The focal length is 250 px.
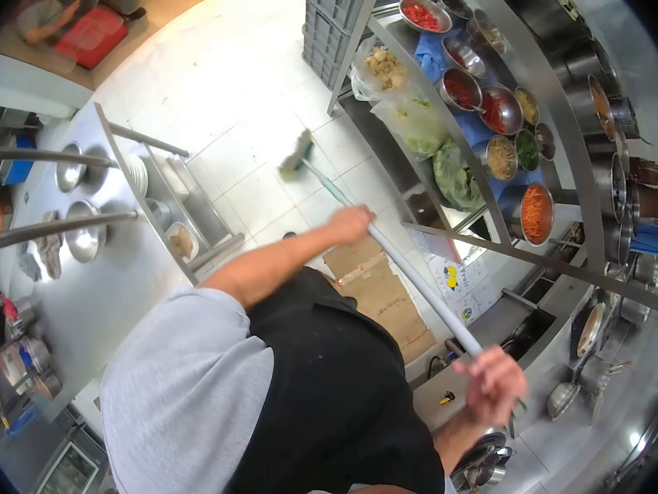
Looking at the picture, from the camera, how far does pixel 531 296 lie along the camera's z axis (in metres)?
1.382

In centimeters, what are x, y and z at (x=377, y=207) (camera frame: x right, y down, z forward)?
(26.4, -21.7, 137.0)

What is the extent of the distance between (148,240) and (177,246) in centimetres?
34.9

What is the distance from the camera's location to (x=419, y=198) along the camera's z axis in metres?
1.270

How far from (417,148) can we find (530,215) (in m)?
0.460

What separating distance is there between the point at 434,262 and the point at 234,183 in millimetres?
1368

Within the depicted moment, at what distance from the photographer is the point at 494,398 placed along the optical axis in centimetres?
22.5

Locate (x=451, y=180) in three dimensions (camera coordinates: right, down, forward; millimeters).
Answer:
(410, -221, 757)

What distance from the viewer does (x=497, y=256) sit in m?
1.597

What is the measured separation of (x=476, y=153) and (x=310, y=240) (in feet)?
1.543

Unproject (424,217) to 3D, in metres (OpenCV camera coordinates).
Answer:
(0.522, -0.161, 1.317)

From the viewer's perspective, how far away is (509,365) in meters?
0.232

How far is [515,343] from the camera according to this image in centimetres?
138.1

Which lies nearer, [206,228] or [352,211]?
[352,211]

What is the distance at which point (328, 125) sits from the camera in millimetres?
1382

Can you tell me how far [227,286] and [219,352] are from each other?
0.608 feet

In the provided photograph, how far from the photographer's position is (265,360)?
0.741 feet

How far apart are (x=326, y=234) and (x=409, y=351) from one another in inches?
60.59

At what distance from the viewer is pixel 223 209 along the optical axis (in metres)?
1.407
